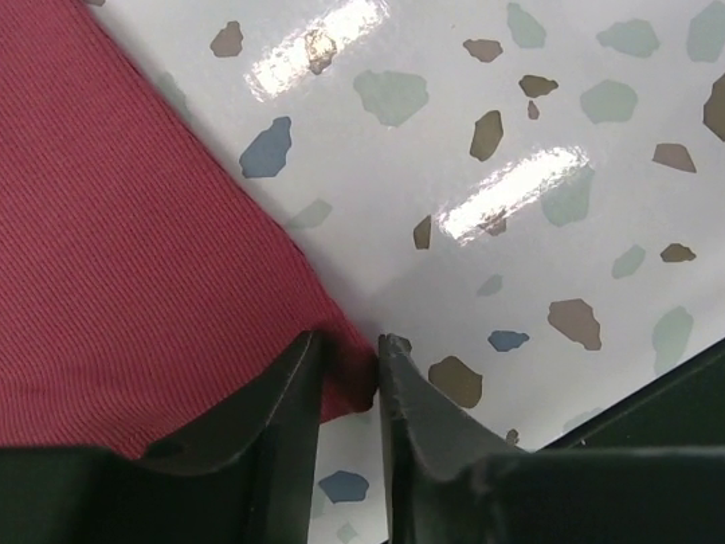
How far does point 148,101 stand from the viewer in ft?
0.46

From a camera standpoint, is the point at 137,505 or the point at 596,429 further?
the point at 596,429

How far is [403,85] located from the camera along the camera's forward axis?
14.1 cm

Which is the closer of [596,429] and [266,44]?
[266,44]

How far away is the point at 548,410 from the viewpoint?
0.16 meters

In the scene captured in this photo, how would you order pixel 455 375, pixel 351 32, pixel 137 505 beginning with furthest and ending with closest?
pixel 455 375
pixel 351 32
pixel 137 505

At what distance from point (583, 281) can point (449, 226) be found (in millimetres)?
44

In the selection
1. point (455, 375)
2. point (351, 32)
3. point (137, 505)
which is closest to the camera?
point (137, 505)

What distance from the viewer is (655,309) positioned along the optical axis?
155 millimetres

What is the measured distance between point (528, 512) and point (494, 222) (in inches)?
4.89

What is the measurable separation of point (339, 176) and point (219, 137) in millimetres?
35

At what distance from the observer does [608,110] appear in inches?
5.59

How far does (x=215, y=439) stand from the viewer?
7.8cm

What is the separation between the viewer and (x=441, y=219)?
149 millimetres

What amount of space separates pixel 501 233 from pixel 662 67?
0.06m

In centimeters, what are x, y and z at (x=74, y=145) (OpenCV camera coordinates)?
(-7.8, -3.4, 14.2)

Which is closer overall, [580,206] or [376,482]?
[580,206]

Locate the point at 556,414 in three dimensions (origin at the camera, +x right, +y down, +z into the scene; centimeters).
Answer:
(6.1, 4.5, 16.3)

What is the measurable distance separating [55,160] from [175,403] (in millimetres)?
77

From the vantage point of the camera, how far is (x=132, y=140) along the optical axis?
0.14m

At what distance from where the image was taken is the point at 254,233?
0.488ft

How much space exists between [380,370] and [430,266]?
0.114 ft

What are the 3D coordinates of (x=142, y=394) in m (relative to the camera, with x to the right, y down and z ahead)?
(-0.065, 0.036, 0.158)
